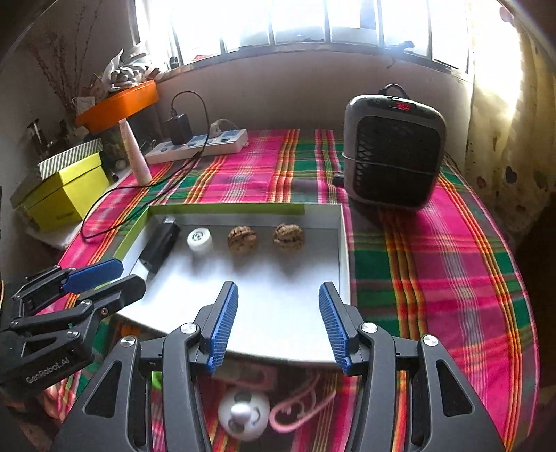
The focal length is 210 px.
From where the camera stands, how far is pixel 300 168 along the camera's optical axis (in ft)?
1.079

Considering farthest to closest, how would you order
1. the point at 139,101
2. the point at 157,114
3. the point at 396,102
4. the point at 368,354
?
the point at 157,114
the point at 139,101
the point at 396,102
the point at 368,354

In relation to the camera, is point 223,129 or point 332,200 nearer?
point 332,200

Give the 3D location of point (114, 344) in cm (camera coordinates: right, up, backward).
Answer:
(-16.8, -11.5, -15.2)

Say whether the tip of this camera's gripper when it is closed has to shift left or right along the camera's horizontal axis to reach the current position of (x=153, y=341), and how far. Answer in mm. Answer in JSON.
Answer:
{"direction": "left", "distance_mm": 51}

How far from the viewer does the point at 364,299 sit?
16.8cm

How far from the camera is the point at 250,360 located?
126mm

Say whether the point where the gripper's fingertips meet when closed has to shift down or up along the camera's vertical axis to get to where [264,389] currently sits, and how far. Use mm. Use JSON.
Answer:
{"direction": "down", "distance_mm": 66}

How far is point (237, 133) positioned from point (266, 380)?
0.433m

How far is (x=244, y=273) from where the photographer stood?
0.200 m

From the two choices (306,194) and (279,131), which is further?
(279,131)

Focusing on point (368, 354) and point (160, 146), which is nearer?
point (368, 354)

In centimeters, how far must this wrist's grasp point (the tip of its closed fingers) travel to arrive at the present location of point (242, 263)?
8.7

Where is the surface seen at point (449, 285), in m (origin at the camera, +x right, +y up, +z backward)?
(0.174, -0.052, -0.157)

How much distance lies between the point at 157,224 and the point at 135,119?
44.1 cm

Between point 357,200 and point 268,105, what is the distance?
0.391 m

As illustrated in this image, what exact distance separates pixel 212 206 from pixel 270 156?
0.184 m

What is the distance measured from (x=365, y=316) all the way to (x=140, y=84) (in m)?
0.681

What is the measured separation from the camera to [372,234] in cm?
21.6

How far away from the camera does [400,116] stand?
15.9 cm

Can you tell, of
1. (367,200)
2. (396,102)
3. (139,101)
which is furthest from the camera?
(139,101)

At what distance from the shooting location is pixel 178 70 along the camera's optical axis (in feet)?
1.434

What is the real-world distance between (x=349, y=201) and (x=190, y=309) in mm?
219

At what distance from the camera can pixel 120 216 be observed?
0.301m

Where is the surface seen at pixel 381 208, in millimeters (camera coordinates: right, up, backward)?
(130, 31, -241)

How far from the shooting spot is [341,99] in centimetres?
43.8

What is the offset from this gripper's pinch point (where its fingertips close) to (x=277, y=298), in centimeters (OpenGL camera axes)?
(0.0, -2.0, -4.9)
